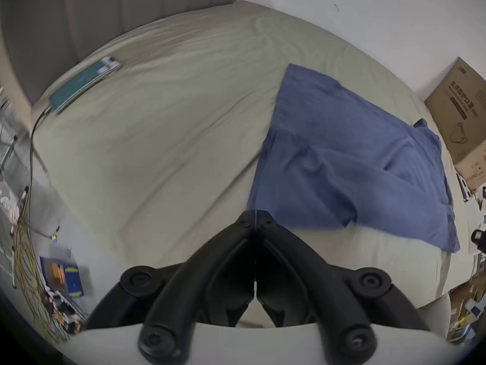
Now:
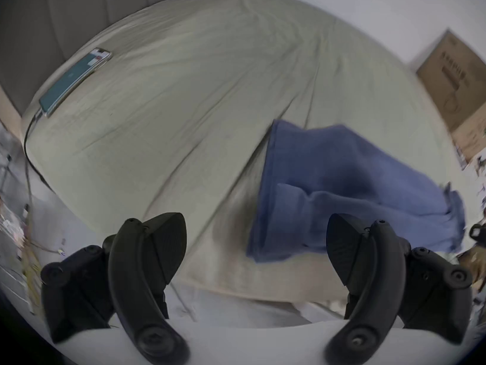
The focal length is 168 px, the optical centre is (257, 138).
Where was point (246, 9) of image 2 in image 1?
[257, 31]
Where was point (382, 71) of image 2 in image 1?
[386, 101]
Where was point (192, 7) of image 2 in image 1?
[205, 24]
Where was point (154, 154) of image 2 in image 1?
[146, 168]
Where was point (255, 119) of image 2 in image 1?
[243, 146]
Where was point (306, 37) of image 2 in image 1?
[311, 63]
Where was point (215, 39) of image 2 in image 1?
[220, 61]
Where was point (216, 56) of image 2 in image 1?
[218, 79]
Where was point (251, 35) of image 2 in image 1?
[256, 59]
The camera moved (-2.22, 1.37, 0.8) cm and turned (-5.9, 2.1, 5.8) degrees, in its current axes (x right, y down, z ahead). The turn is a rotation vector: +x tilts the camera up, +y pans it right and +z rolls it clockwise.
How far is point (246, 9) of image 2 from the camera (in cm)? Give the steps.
Same point in image 1: (257, 31)
Lens distortion: too large to triangulate
Estimated depth ≈ 42.1 cm
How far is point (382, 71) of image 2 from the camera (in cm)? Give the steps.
Same point in image 1: (386, 101)
Lens distortion: too large to triangulate
Estimated depth ≈ 45.0 cm
